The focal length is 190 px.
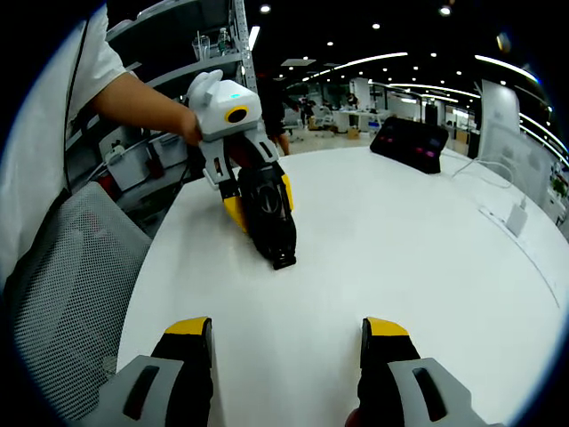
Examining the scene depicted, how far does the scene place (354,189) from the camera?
0.329 meters

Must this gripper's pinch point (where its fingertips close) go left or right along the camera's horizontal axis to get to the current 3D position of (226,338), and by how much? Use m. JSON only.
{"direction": "left", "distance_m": 0.056}

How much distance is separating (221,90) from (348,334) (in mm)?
272

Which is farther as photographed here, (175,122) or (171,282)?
(175,122)

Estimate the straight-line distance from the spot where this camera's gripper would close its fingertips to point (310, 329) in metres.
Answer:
0.029

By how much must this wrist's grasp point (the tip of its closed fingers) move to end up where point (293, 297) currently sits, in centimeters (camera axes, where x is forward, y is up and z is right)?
(4.0, -0.4, 0.3)

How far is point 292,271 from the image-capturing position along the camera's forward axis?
19.2 centimetres

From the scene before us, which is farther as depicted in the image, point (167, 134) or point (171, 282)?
point (167, 134)

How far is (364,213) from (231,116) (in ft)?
0.725

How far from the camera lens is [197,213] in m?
0.335

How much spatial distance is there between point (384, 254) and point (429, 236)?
0.084m

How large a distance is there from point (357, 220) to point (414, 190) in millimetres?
168

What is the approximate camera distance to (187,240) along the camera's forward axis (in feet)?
0.862

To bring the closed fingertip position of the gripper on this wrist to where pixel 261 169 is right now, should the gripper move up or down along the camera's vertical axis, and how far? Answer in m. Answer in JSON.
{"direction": "up", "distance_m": 0.125}

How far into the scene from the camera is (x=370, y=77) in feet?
12.838

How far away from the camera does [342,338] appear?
0.125 m

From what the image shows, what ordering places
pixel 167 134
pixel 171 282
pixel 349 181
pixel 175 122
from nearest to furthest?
pixel 171 282, pixel 175 122, pixel 349 181, pixel 167 134

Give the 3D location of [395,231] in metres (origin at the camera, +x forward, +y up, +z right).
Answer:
(0.218, -0.007, 0.142)

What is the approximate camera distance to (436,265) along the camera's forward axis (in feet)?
0.523

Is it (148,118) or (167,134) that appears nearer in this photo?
(148,118)

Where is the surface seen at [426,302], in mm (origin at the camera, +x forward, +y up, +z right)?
(129, -72, 130)

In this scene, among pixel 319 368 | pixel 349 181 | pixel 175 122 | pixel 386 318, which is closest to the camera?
pixel 319 368

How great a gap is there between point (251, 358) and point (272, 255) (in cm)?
10.8

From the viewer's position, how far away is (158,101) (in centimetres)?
20.3

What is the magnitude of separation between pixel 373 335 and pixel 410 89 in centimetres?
635.3

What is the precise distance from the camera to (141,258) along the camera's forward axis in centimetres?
24.3

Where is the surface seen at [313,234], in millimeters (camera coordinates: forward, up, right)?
(239, -11, 34)
